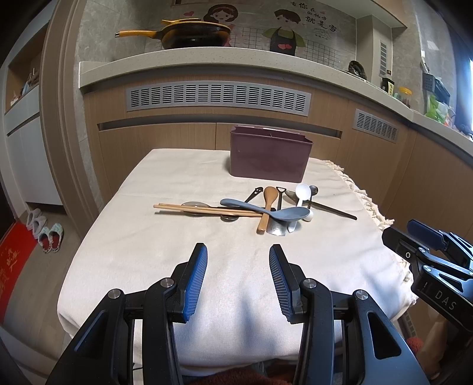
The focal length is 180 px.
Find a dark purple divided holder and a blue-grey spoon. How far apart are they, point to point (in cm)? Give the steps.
Dark purple divided holder: pixel (270, 154), depth: about 38.6 cm
Blue-grey spoon: pixel (289, 214), depth: about 28.2 cm
Gap in the image plane: about 12.3 cm
Depth gap = 38.6 - 28.2 = 10.4 cm
Total distance = sqrt(gap in the image plane^2 + depth gap^2) = sqrt(12.3^2 + 10.4^2) = 16.1 cm
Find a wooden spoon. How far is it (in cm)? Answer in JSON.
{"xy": [270, 193], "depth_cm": 35.9}
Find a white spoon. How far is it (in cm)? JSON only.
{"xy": [303, 190], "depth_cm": 35.4}
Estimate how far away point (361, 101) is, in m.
0.47
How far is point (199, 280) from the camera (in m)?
0.09
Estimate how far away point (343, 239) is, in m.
0.27
